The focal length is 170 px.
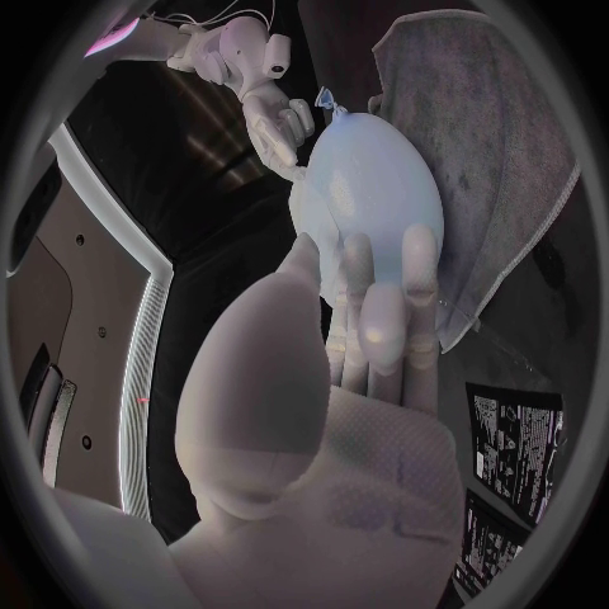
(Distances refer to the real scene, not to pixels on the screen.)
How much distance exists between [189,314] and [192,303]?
6.8 centimetres

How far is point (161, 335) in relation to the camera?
3.690ft

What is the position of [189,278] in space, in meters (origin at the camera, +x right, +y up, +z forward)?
(-0.988, 0.189, 1.256)

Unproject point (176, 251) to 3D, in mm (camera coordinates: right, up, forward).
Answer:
(-1207, 407, 1311)

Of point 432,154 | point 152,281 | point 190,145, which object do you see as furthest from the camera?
point 152,281

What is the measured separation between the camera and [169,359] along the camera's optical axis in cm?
100.7

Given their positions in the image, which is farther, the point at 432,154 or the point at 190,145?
the point at 190,145

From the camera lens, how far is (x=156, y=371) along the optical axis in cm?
100.2

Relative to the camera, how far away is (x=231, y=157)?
0.88 metres

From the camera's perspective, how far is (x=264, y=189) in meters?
1.11

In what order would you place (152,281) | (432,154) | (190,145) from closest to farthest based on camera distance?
(432,154) → (190,145) → (152,281)

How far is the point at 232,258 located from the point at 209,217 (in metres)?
0.38

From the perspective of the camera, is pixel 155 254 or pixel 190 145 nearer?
pixel 190 145

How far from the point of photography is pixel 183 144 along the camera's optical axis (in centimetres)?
70.8

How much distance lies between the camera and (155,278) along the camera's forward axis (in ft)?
3.83

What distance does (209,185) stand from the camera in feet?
3.21

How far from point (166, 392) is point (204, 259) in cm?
87.7

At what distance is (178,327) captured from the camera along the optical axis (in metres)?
1.09

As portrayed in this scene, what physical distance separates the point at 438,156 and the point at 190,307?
142.6 centimetres

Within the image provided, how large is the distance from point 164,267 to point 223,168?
95.6cm

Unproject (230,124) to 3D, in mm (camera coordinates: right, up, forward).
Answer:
(-436, 832, 722)

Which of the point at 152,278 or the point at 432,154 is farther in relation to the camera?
the point at 152,278

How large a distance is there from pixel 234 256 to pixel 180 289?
1.997ft
